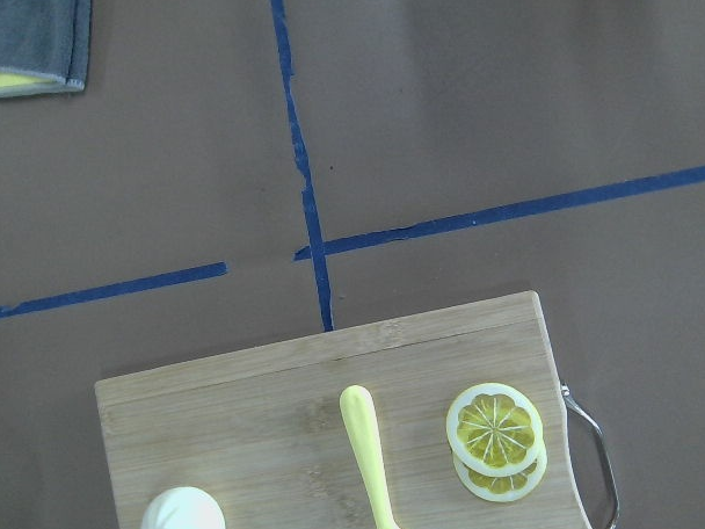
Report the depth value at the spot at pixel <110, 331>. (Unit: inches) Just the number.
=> 16.7
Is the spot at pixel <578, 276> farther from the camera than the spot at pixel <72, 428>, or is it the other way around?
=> spot at pixel <72, 428>
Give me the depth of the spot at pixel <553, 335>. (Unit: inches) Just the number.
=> 14.2
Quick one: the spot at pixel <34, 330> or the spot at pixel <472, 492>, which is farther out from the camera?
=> spot at pixel <34, 330>
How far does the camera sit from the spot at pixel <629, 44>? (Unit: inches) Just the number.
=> 14.0
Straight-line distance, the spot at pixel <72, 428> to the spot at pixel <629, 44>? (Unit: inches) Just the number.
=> 19.6
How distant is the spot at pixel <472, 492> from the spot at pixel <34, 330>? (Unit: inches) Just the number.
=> 14.3
